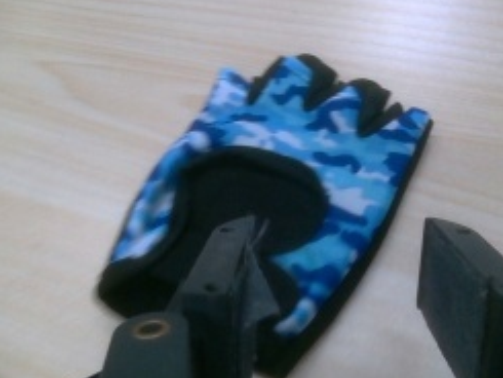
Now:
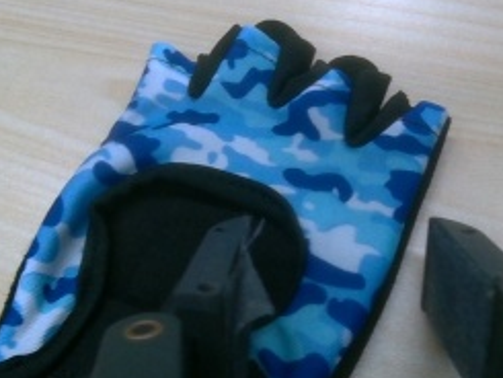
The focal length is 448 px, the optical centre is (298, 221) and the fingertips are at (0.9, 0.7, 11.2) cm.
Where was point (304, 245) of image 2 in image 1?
[325, 199]
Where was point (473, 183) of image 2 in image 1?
[449, 166]
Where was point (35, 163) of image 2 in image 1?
[133, 150]
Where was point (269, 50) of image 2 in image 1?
[304, 73]
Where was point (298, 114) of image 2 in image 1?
[324, 115]
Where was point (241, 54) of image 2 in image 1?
[284, 75]
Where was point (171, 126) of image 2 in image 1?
[234, 122]
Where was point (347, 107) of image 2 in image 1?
[359, 111]
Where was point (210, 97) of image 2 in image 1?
[261, 104]
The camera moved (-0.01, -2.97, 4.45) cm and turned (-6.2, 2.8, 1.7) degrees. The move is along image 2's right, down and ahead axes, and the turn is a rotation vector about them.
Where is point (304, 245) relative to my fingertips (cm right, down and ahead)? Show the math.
Same point in image 1: (325, 199)
Lens distortion: small
With the camera's turn undone = (325, 199) rotated by (6.2, -2.8, -1.7) degrees = (302, 150)
Parallax in y = 150 - 245 = -95 px
Pixels from centre = 150 - 221 = -71 px
Depth = (focal length * move down - pixels from centre * move ahead) / parallax = (448 * (-2.97) - (-71) * 4.45) / (-95) = (-1330.56 - (-315.95)) / (-95) = -1014.61 / (-95) = 10.7 cm
Right of the camera = (x - centre x) * depth / focal length = (304 - 298) * 10.7 / 448 = 0.1 cm
Down from the camera = (y - centre y) * depth / focal length = (245 - 221) * 10.7 / 448 = 0.6 cm
Offset = (right, down, depth) - fingertips = (0.1, 0.6, 10.7) - (0.9, 0.7, 11.2) = (-0.8, -0.1, -0.5) cm
Between the fingers? yes
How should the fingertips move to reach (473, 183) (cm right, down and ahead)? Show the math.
Same point in image 1: (449, 166)
Lens distortion: small
With the camera's turn undone = (449, 166) rotated by (6.2, -2.8, -1.7) degrees = (425, 113)
Parallax in y = 113 - 183 = -70 px
Pixels from centre = 113 - 221 = -108 px
Depth = (focal length * move down - pixels from centre * move ahead) / parallax = (448 * (-2.97) - (-108) * 4.45) / (-70) = (-1330.56 - (-480.6)) / (-70) = -849.96 / (-70) = 12.1 cm
Right of the camera = (x - centre x) * depth / focal length = (473 - 298) * 12.1 / 448 = 4.7 cm
Down from the camera = (y - centre y) * depth / focal length = (183 - 221) * 12.1 / 448 = -1.0 cm
Offset = (right, down, depth) - fingertips = (4.7, -1.0, 12.1) - (0.9, 0.7, 11.2) = (3.8, -1.7, 0.9) cm
Between the fingers? maybe
